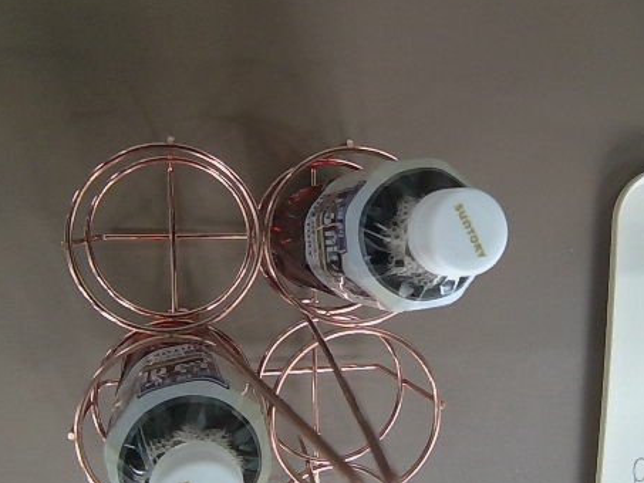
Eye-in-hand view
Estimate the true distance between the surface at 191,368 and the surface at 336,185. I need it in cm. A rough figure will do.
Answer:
11 centimetres
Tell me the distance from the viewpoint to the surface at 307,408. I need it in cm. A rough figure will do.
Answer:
44 centimetres
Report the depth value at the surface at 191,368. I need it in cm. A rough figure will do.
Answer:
29 centimetres
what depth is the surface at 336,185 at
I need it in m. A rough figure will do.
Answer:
0.33 metres
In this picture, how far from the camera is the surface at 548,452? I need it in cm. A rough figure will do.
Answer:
48 centimetres
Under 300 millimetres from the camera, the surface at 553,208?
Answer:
no
